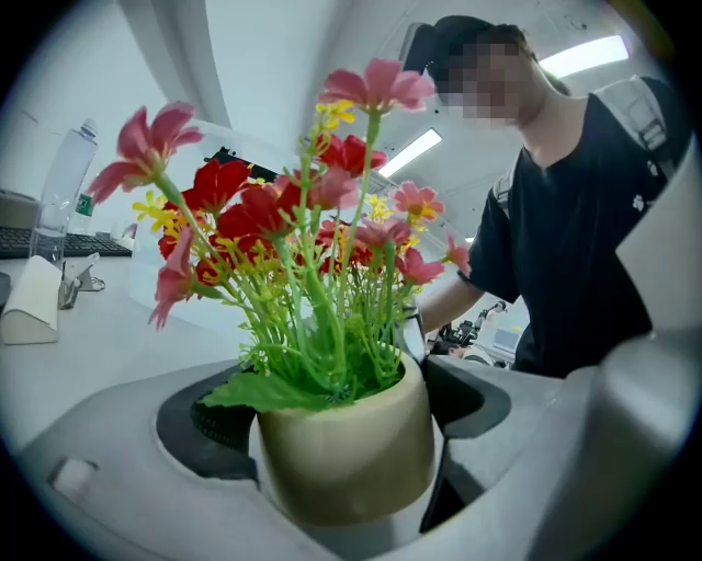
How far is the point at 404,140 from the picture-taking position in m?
1.81

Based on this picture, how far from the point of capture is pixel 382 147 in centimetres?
201.4

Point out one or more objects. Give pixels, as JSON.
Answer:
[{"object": "pot", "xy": [346, 455]}]

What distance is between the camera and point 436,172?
2.15m
